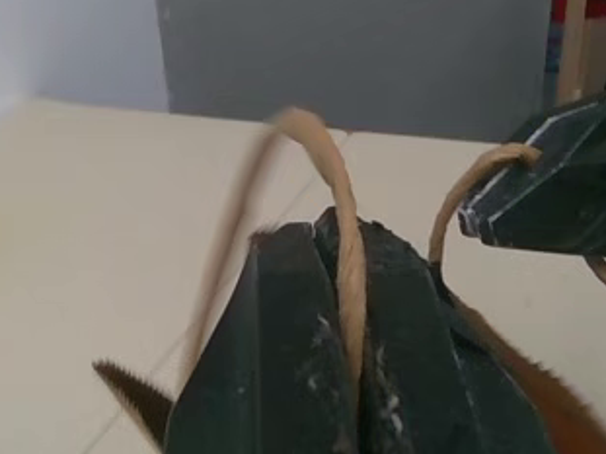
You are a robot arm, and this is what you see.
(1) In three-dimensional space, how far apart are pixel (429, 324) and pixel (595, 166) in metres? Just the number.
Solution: 0.080
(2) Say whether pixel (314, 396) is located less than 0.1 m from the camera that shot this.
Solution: Yes
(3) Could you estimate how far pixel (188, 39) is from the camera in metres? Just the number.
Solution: 1.038
